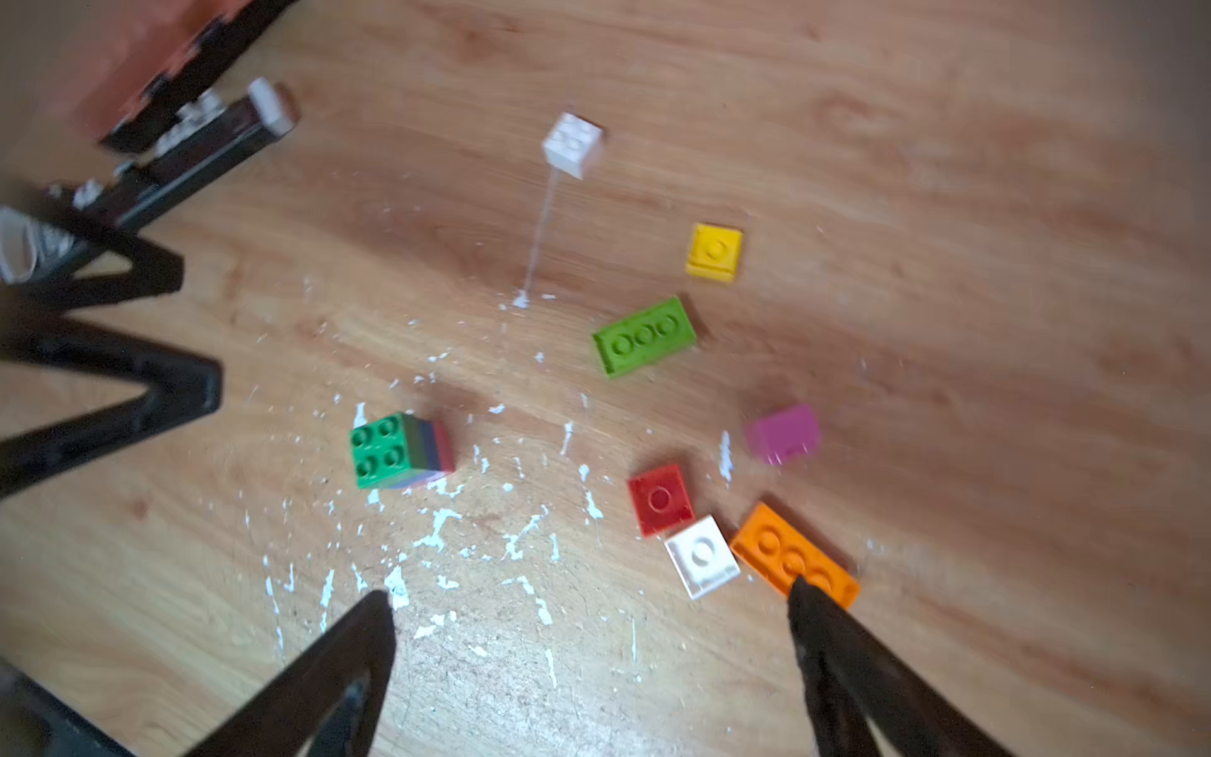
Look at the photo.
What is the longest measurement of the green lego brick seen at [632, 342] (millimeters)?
64
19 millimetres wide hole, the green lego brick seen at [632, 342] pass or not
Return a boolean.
false
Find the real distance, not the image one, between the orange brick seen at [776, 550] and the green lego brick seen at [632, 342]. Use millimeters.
145
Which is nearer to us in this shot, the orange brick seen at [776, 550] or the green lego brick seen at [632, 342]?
orange brick
